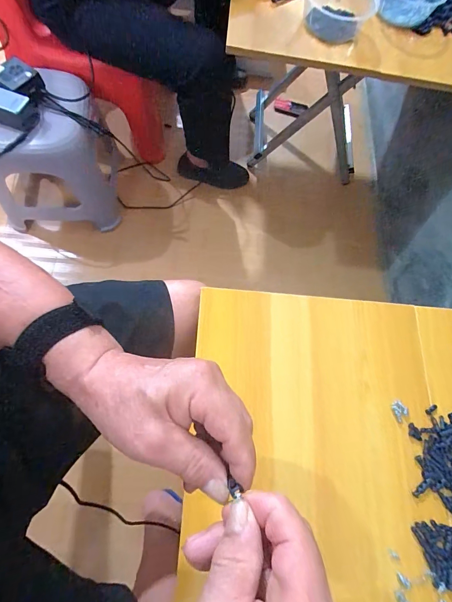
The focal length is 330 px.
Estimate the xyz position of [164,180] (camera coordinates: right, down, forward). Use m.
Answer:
(-0.201, -0.394, 1.065)

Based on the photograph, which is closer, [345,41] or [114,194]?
[345,41]

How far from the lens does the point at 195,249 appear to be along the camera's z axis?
104.8 centimetres

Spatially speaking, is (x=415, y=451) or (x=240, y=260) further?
(x=240, y=260)

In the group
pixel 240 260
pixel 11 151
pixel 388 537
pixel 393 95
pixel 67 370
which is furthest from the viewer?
pixel 393 95

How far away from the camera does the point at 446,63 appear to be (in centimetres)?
61.1

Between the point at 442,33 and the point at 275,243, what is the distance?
61.9 cm

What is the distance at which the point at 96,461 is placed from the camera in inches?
31.47

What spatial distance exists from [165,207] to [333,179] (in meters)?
0.592

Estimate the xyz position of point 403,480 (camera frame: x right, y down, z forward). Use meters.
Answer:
(0.200, 0.201, 0.372)

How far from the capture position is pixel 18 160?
2.569ft

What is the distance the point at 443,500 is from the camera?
0.371 meters

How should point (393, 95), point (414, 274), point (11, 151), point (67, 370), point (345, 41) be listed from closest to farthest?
1. point (67, 370)
2. point (345, 41)
3. point (11, 151)
4. point (414, 274)
5. point (393, 95)

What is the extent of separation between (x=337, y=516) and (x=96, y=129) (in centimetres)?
90.9

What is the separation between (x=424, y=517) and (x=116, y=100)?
1.154 m

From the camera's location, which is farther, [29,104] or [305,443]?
[29,104]

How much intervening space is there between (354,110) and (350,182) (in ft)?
1.825

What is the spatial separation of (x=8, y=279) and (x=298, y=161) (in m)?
1.110

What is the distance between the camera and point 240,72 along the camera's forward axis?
1249mm

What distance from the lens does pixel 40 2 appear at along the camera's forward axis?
82.1 centimetres

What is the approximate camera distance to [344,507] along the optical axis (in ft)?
1.157

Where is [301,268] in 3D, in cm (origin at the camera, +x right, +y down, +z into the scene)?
(24.0, -10.6, 103.8)

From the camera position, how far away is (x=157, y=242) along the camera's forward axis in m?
1.047
